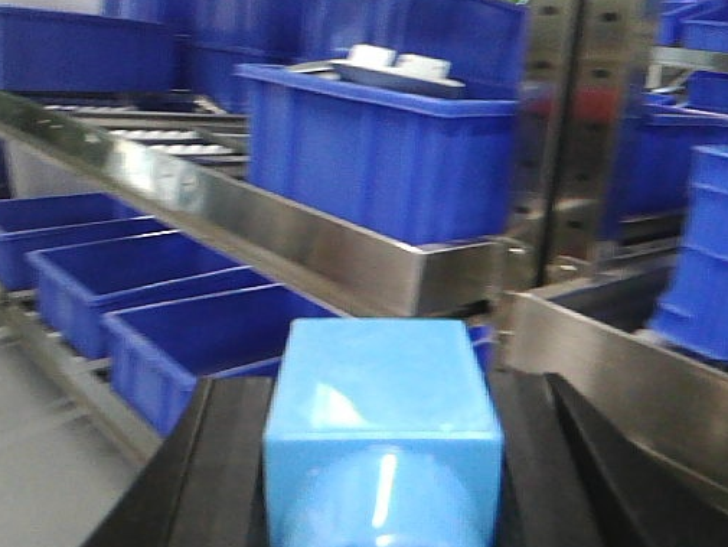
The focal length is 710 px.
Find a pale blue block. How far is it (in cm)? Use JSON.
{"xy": [384, 446], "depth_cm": 9.2}
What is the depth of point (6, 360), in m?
2.400
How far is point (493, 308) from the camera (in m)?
0.794
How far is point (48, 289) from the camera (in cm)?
177.8
